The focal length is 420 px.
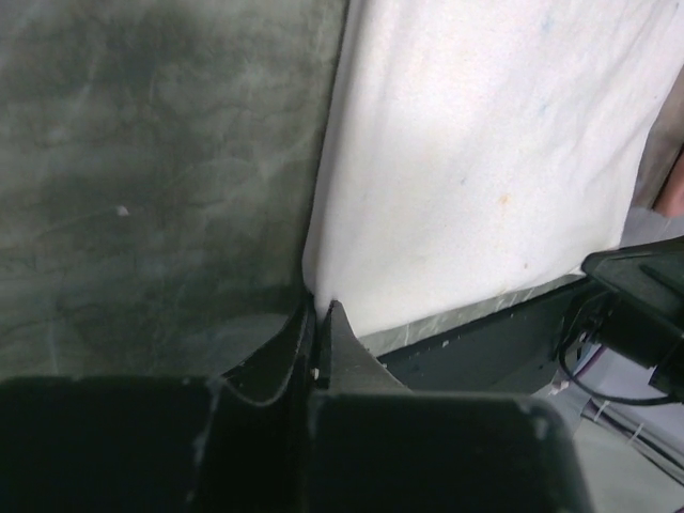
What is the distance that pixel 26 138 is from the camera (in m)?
0.083

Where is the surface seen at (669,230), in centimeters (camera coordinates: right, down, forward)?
(41.9, -3.7, 52.6)

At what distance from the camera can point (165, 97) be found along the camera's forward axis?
0.313 feet

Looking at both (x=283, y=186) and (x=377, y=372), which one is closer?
(x=377, y=372)

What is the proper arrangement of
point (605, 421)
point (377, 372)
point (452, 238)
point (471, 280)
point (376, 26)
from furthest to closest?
1. point (605, 421)
2. point (471, 280)
3. point (452, 238)
4. point (376, 26)
5. point (377, 372)

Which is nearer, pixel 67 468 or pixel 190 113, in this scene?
pixel 67 468

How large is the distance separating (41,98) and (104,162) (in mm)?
17

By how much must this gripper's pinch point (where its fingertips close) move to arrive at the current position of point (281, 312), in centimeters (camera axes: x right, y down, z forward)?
(-1.5, 0.1, 0.1)

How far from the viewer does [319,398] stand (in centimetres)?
3.4

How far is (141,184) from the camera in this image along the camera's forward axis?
0.101 m

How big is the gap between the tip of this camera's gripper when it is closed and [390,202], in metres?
0.045

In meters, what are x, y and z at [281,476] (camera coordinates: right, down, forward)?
(-0.009, 0.032, 0.062)

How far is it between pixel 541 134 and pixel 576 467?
7.80 inches

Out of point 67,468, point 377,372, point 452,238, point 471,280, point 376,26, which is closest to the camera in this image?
point 67,468

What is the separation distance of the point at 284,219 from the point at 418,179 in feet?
0.181

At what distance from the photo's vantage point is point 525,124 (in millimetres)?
185

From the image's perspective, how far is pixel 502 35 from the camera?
14.9 cm

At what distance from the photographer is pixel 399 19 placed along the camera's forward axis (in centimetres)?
11.7

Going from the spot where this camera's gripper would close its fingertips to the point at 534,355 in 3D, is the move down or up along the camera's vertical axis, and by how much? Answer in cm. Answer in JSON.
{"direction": "down", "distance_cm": 6.7}

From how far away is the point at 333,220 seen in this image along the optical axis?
0.134 m

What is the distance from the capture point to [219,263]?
125mm

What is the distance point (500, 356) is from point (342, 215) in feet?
0.754

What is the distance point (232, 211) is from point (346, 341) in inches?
1.96

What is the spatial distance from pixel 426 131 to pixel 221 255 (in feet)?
0.271

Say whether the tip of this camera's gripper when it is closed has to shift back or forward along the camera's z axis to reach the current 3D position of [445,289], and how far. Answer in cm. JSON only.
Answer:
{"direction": "forward", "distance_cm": 5.2}

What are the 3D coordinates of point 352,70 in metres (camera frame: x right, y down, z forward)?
(0.003, -0.053, 0.116)
